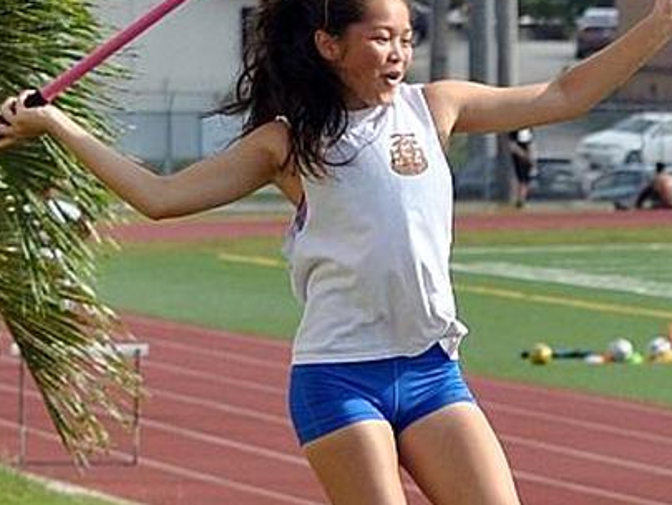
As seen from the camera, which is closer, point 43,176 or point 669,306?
point 43,176

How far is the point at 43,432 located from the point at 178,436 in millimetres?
1272

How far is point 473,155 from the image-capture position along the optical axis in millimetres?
71609

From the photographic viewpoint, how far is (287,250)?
7.07 m

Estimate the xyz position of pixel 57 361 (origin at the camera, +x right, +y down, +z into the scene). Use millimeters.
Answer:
(-1119, 436, 13139)

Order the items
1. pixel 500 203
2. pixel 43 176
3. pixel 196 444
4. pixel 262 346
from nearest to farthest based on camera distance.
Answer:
pixel 43 176
pixel 196 444
pixel 262 346
pixel 500 203

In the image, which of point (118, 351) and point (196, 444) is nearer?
point (118, 351)

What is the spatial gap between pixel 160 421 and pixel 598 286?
18.1m

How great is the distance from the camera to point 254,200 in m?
70.6

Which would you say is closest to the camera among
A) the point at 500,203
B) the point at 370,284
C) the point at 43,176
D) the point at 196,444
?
the point at 370,284

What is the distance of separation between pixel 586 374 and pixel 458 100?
29264 millimetres

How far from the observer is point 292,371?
7.06m

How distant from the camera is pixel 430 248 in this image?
6.92m

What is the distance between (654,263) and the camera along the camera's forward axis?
53429mm

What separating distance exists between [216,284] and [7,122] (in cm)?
4171

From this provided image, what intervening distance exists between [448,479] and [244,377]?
92.8 ft

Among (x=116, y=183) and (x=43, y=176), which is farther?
(x=43, y=176)

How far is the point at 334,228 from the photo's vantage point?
6.92 m

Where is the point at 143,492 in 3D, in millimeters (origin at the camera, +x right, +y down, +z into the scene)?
(-1514, 1887, 25748)

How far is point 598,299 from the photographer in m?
46.2

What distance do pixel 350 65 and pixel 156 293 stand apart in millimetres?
40566

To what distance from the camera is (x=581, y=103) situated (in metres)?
7.08

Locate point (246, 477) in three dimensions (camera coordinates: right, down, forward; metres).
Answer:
(-0.74, 1.87, 27.22)
